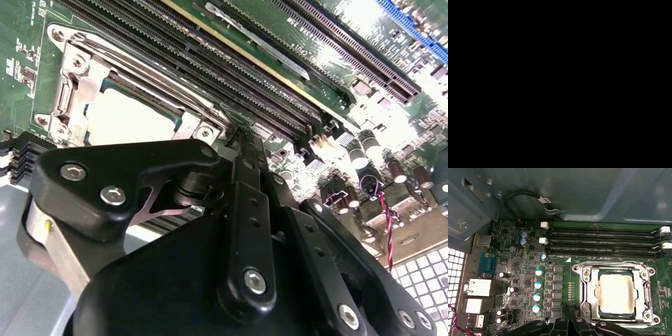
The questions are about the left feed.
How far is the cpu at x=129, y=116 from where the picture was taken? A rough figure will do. 14 cm
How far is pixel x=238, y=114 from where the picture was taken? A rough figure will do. 14 cm
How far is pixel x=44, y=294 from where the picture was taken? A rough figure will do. 16 cm
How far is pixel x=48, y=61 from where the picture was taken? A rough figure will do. 14 cm
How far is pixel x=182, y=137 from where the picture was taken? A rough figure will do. 15 cm
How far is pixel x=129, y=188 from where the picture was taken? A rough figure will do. 8 cm
